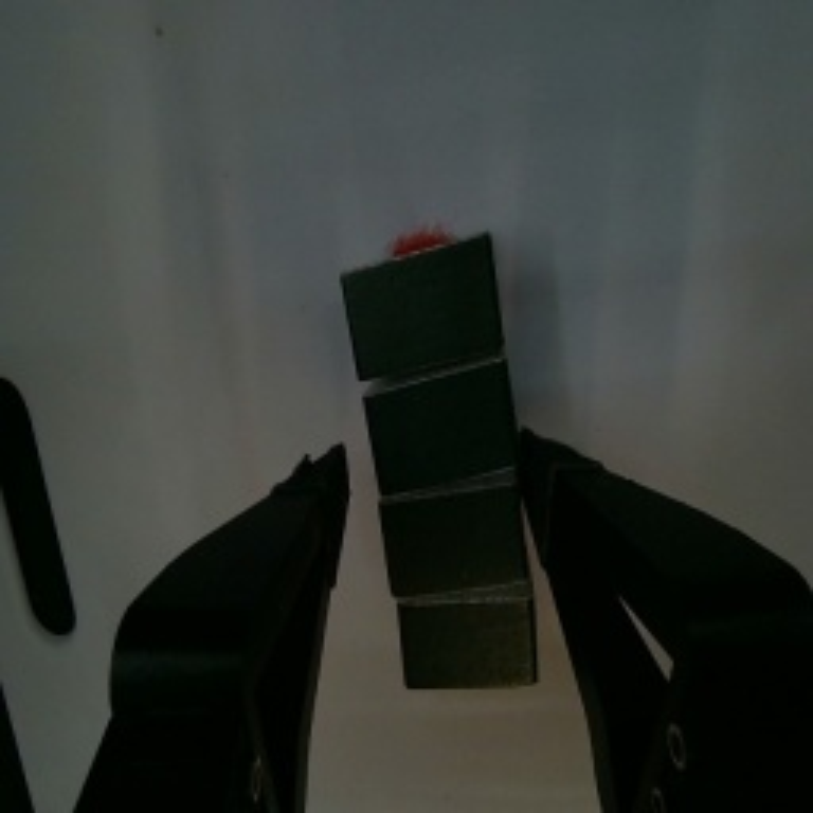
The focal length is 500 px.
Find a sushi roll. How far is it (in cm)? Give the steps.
Position in the image: (433, 350)
Edges: (350, 329), (498, 294)
Size in the image = sqrt((498 - 350)^2 + (329 - 294)^2) = 152 px
Actual size: about 3.6 cm
Depth = focal length * actual size / size in the image = 500 * 3.6 / 152 = 11.8 cm
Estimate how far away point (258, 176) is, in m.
0.145
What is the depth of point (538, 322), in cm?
13.9
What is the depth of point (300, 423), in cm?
15.5
